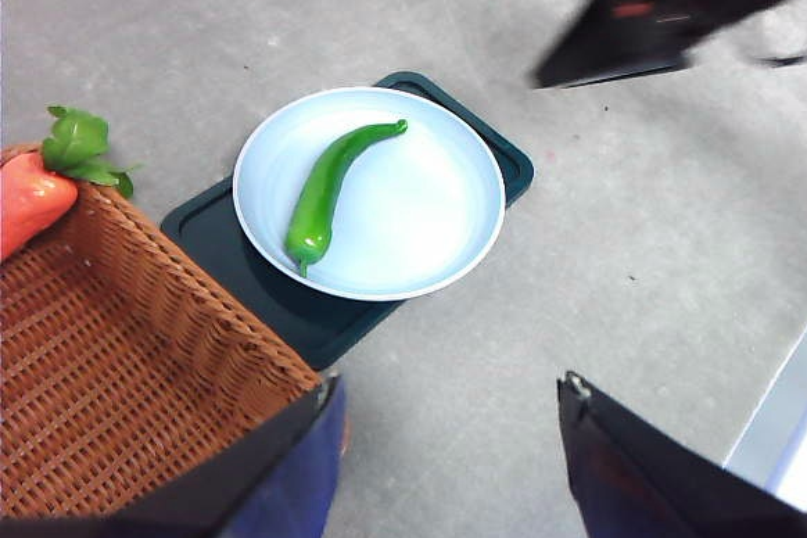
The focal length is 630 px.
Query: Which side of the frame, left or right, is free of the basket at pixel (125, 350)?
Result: right
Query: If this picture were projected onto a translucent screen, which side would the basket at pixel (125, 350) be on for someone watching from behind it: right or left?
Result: right
